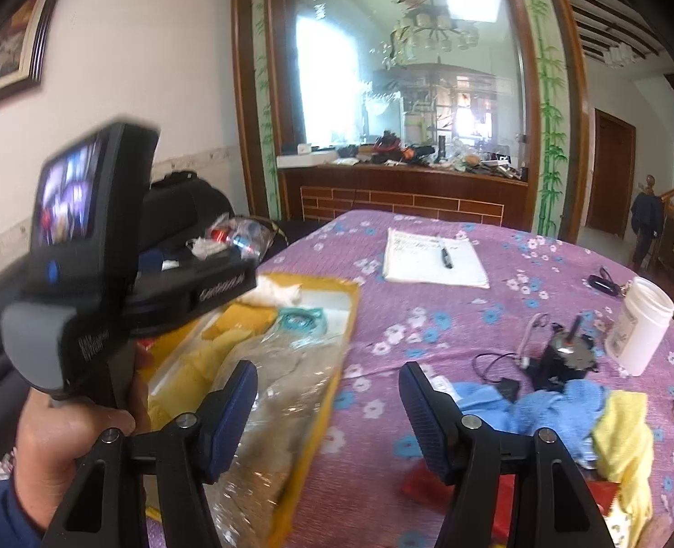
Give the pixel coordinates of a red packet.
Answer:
(505, 507)

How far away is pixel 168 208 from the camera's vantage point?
3.504 ft

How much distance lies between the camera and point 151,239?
0.98 meters

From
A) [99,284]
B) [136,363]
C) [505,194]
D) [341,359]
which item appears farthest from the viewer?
[505,194]

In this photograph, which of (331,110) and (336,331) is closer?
(336,331)

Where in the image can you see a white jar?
(640, 328)

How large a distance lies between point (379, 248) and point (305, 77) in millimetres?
1352

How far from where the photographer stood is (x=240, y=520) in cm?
9.9

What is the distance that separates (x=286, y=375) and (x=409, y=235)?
0.45 m

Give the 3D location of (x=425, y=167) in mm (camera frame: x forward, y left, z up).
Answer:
(1080, -373, 454)

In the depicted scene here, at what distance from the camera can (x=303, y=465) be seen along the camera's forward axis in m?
0.14

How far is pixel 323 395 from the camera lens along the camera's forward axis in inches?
7.40

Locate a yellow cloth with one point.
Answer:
[627,437]

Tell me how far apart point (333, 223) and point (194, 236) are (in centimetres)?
79.3

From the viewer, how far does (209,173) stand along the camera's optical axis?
58.54 inches

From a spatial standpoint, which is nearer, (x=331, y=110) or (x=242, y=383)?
(x=242, y=383)

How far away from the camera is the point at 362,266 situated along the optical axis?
1.507ft

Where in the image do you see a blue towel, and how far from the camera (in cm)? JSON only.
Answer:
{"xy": [545, 406], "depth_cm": 14.2}

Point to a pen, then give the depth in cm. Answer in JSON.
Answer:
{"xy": [447, 259], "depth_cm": 46.2}

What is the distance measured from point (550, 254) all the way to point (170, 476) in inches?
27.27

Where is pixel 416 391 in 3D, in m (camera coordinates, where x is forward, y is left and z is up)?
(0.093, -0.030, -0.043)

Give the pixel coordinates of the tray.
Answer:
(318, 442)

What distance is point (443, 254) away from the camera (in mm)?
483
